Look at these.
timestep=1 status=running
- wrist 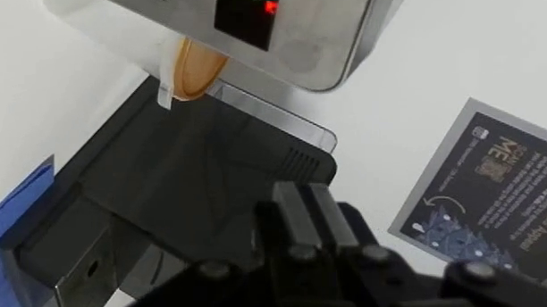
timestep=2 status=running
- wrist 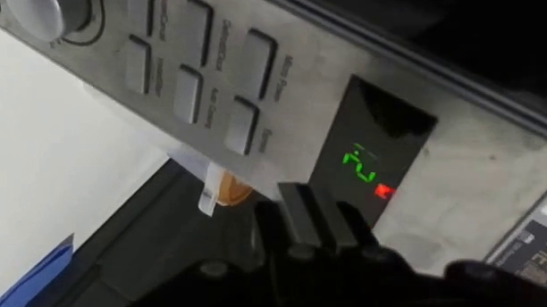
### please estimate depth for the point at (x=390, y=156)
187 millimetres

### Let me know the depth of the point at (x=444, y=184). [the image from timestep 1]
949 millimetres

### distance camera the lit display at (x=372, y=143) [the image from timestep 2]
188 millimetres

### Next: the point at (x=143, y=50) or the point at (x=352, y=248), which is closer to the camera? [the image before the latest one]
the point at (x=352, y=248)

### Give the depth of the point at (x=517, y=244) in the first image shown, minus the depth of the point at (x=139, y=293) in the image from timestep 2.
373 millimetres

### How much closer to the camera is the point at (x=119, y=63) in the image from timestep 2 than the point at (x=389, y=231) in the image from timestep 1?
852 millimetres

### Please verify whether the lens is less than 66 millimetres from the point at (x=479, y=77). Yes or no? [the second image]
no

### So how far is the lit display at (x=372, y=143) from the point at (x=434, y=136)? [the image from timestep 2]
19 millimetres

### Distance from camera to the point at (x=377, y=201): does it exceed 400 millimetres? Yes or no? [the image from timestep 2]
no

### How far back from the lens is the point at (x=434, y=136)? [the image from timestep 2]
174 millimetres

